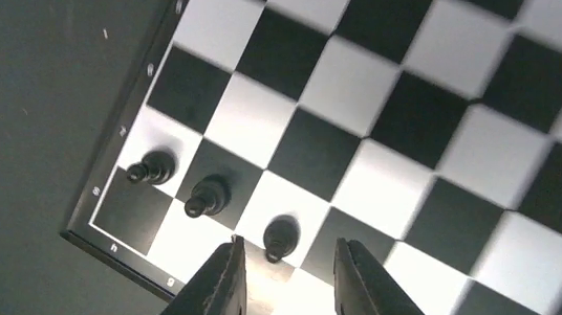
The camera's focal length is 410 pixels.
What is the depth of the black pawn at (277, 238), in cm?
17.6
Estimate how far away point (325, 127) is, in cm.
17.3
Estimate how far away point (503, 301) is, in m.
0.162
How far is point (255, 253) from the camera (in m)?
0.180
